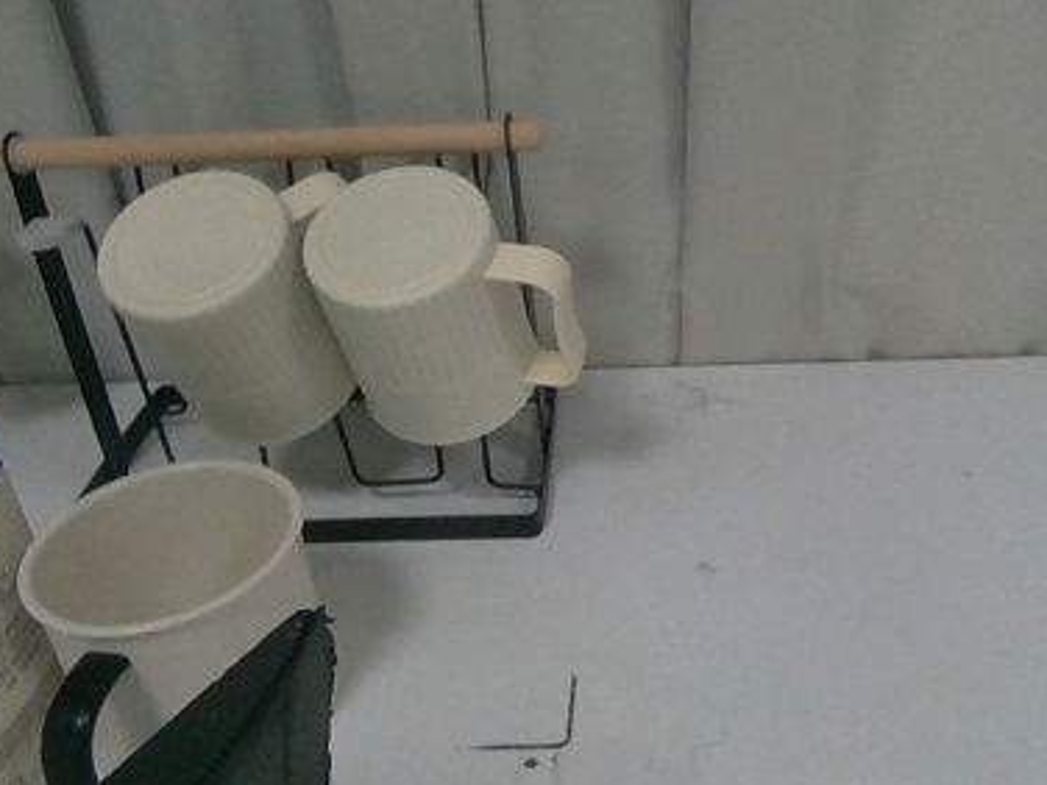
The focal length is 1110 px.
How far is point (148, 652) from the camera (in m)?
0.354
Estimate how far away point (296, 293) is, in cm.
44.0
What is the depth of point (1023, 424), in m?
0.598
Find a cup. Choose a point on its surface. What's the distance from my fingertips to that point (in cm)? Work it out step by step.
Where the fingertips would meet: pixel (737, 616), depth ≈ 10.0 cm
Cup: pixel (179, 577), depth ≈ 44.1 cm
Ahead = object depth - fingertip depth = 44.1 - 10.0 = 34.1 cm
Right of the fingertips ≈ -19.5 cm
Down from the fingertips ≈ 6.2 cm
Distance = sqrt(ahead^2 + right^2 + down^2) = sqrt(34.1^2 + (-19.5)^2 + 6.2^2) = 39.8 cm
